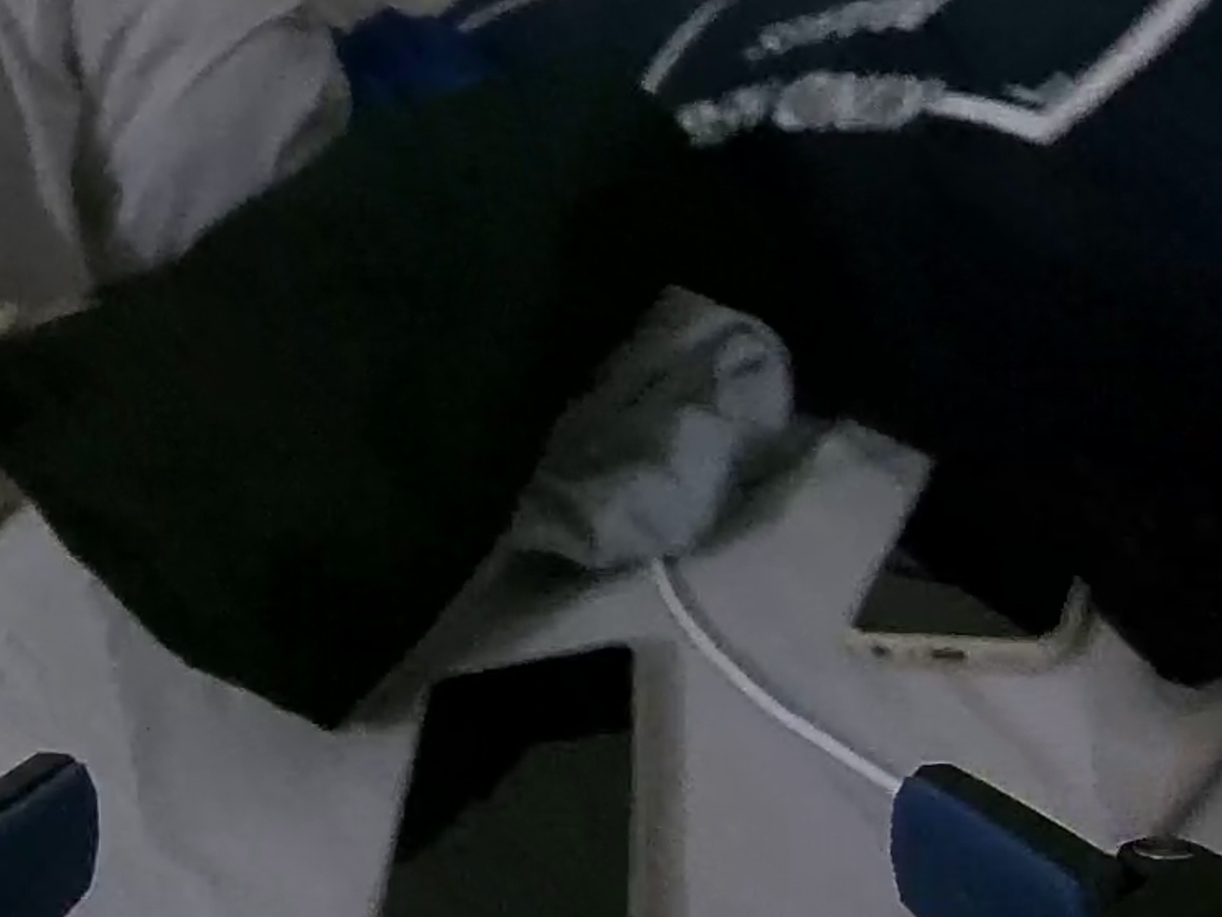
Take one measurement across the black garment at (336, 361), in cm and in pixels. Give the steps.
Actual size ≈ 28.1 cm
Endpoints: (101, 578), (634, 88)
Size in pixels = √((634 − 101)² + (578 − 88)²) = 724 px
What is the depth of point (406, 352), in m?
0.443
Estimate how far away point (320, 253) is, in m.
0.515
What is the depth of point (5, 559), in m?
0.649
